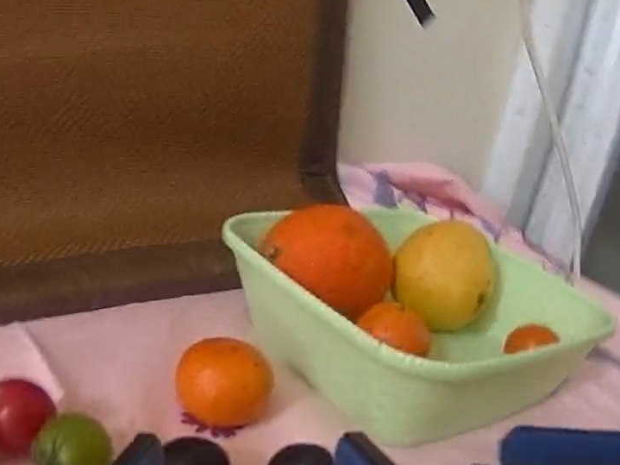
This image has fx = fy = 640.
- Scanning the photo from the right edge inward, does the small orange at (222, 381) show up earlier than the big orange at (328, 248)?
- no
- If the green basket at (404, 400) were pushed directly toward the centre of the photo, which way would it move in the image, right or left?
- left
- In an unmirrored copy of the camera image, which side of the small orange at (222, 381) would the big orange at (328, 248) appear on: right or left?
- right
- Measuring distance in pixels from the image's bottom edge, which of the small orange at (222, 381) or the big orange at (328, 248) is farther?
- the big orange
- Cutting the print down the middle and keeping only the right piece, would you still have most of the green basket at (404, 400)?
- yes
